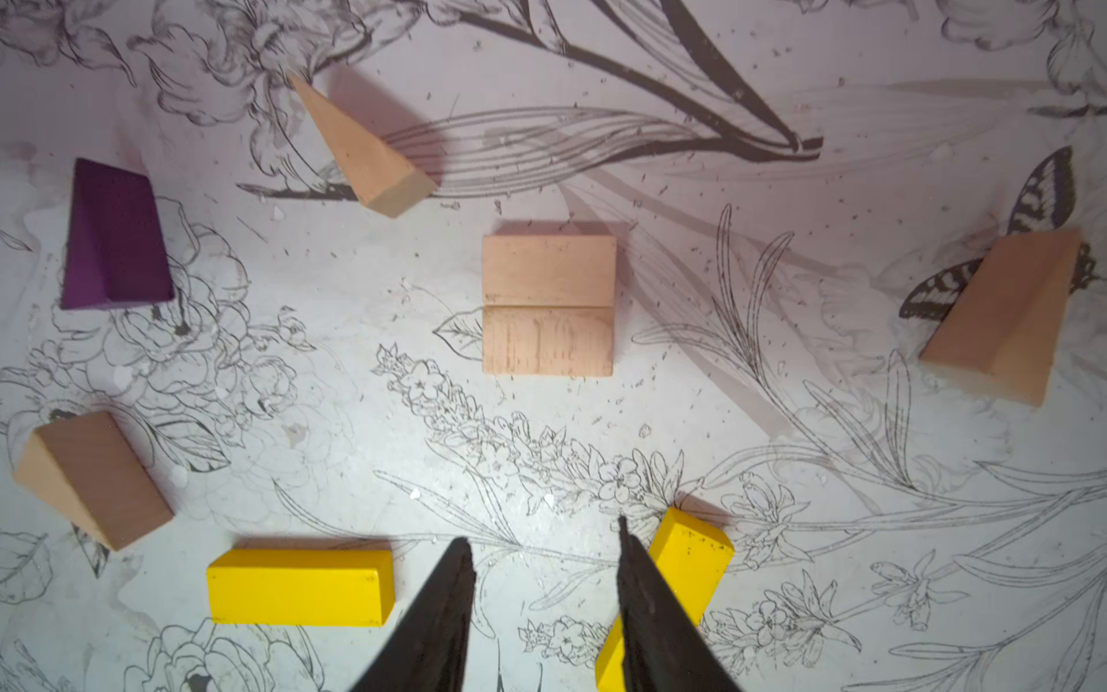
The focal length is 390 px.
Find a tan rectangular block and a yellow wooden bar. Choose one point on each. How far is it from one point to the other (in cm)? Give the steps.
Tan rectangular block: pixel (539, 270), depth: about 17.3 cm
Yellow wooden bar: pixel (267, 587), depth: about 19.6 cm
Offset in the image plane: about 20.0 cm
Depth offset = 19.6 - 17.3 = 2.3 cm
Total distance = sqrt(offset in the image plane^2 + depth offset^2) = sqrt(20.0^2 + 2.3^2) = 20.1 cm
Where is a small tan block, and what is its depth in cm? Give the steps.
Position in the image: (536, 339)
Edges: (483, 340), (612, 342)
Size in the image = sqrt((612 - 483)^2 + (342 - 340)^2) = 129 px
True size: about 5.9 cm
Distance from the camera = focal length * true size / size in the image = 390 * 5.9 / 129 = 17.8 cm
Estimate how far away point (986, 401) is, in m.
0.180
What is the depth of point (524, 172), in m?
0.184
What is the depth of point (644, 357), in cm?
18.8
